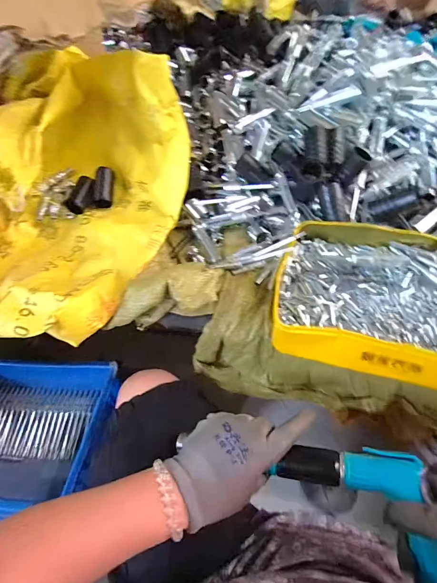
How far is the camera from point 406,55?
1.879 ft

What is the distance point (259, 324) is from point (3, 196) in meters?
0.388

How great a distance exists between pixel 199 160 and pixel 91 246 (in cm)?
24.2

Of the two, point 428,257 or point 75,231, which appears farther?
point 75,231

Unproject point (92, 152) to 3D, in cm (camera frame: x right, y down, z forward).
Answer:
(-22.2, -24.6, 58.2)

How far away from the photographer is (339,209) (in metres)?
0.492

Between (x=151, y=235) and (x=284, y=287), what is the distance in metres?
0.212

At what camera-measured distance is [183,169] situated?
0.537 meters

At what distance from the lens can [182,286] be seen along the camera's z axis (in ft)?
1.319

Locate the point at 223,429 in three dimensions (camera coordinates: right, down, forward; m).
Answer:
(0.006, 0.144, 0.342)

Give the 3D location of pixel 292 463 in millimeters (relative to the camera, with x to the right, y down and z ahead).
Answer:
(75, 174, 335)

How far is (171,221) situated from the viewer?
0.517 metres

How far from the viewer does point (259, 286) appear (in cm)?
47.2

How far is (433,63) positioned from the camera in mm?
571

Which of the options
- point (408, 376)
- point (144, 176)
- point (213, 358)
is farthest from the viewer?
point (144, 176)

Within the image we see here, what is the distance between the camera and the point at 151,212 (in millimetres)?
528

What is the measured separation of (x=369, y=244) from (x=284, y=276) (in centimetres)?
14.4

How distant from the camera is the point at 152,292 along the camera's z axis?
15.81 inches

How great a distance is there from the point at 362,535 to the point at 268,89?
766mm

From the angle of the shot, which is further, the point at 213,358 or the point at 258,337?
the point at 213,358

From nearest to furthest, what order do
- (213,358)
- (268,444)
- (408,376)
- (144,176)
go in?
(268,444), (408,376), (213,358), (144,176)

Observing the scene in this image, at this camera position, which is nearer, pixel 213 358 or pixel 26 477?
pixel 213 358

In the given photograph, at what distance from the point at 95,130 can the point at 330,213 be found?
425mm
